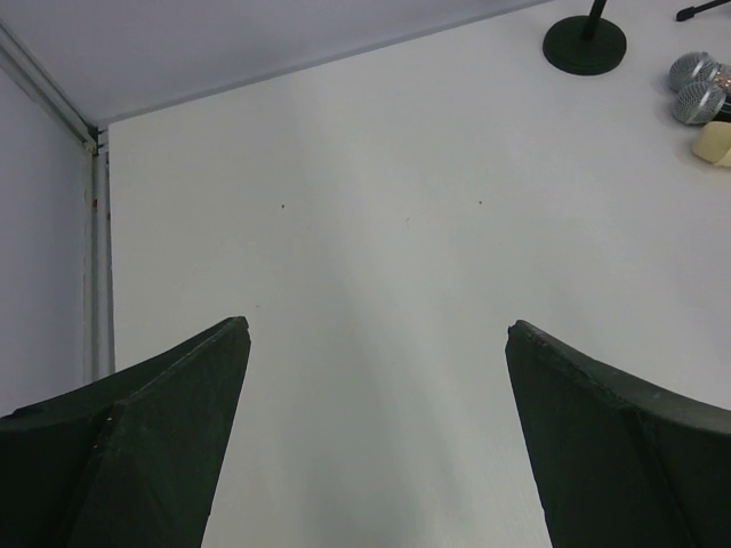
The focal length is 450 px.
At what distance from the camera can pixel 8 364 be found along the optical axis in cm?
43.0

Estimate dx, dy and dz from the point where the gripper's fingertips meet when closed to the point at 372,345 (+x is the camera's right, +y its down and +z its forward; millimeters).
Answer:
(1, 56, 326)

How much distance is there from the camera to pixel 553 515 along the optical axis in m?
0.108

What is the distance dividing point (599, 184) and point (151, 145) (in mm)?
610

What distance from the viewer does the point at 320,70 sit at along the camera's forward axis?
682mm

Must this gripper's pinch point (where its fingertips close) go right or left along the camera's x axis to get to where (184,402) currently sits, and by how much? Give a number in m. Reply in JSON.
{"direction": "left", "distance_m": 0.044}

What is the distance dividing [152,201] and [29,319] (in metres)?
0.203

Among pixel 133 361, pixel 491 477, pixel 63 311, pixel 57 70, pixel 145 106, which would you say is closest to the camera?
pixel 491 477

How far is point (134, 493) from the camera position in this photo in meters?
0.082

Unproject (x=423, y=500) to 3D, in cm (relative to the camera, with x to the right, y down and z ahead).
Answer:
(4.7, 20.6, 40.4)

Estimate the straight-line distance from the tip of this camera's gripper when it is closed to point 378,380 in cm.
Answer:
32.1

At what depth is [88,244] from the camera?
596 mm

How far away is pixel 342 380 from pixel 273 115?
40.2cm

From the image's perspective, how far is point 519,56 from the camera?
2.154 ft

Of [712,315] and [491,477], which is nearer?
[491,477]

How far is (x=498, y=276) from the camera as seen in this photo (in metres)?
0.498

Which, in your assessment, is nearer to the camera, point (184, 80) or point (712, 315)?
point (712, 315)

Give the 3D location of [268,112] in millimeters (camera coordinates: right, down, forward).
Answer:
(-149, -237, 649)

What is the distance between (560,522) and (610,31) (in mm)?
740

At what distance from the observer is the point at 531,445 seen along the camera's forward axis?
12.4cm

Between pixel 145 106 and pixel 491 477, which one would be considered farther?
pixel 145 106

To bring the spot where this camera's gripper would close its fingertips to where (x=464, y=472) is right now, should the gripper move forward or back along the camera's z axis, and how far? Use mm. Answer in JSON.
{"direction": "forward", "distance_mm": 262}

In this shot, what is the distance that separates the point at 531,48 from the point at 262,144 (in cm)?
42.5

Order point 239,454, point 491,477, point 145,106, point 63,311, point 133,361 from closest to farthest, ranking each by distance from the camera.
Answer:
point 491,477 → point 239,454 → point 133,361 → point 63,311 → point 145,106

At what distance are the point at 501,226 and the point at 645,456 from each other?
477 millimetres

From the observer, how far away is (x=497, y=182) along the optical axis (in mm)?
557

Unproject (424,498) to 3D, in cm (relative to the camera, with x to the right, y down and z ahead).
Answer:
(4.8, 20.4, 40.5)
